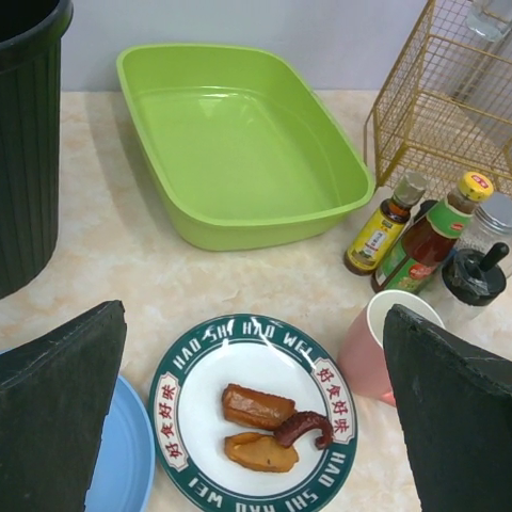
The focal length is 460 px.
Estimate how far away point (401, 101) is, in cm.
71.4
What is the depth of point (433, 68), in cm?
92.6
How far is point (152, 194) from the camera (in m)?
0.59
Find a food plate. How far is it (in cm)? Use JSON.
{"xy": [246, 351], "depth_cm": 48.0}
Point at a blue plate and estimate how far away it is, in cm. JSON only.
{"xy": [127, 480], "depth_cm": 37.2}
